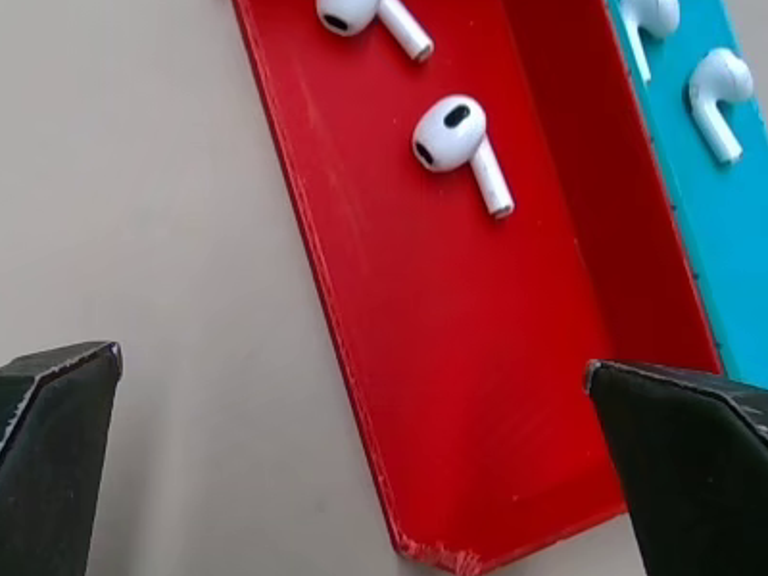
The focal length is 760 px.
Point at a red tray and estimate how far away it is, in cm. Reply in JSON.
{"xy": [469, 317], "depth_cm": 17.8}
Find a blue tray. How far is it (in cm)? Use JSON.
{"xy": [742, 233], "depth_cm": 20.5}
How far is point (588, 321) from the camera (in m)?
0.19
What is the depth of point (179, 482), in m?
0.15
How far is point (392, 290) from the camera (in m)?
0.17
